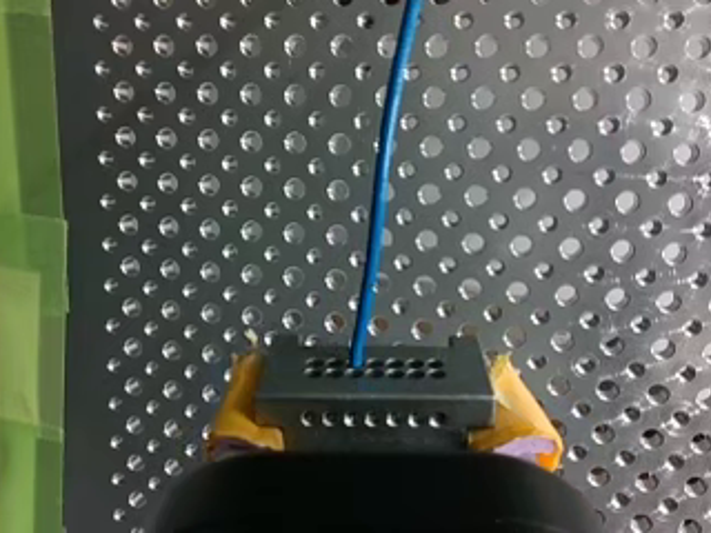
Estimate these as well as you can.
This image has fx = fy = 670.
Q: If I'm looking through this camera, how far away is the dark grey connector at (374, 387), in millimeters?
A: The camera is 115 mm from the dark grey connector at (374, 387).
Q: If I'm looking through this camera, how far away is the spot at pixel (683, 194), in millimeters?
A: The camera is 269 mm from the spot at pixel (683, 194).
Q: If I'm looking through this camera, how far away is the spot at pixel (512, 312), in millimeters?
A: The camera is 288 mm from the spot at pixel (512, 312).
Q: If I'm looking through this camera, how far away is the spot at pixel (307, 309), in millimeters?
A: The camera is 306 mm from the spot at pixel (307, 309).
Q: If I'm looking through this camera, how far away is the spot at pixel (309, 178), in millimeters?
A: The camera is 296 mm from the spot at pixel (309, 178).
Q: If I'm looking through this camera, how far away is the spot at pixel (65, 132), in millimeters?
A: The camera is 316 mm from the spot at pixel (65, 132).
